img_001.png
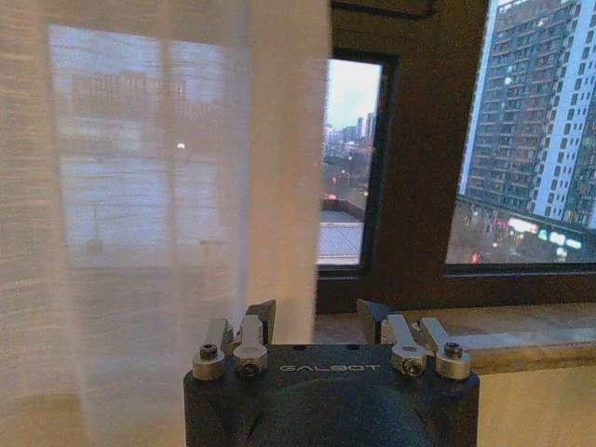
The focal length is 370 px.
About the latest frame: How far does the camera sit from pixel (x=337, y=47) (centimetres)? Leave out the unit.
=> 49.8
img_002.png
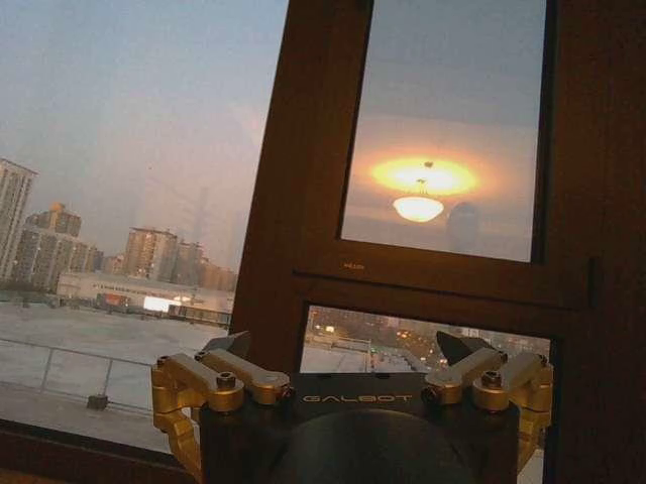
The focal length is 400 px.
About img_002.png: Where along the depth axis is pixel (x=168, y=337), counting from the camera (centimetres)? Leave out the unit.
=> 66.5
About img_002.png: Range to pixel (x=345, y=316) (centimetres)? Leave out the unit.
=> 62.2
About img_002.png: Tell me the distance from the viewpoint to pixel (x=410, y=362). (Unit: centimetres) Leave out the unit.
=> 59.7
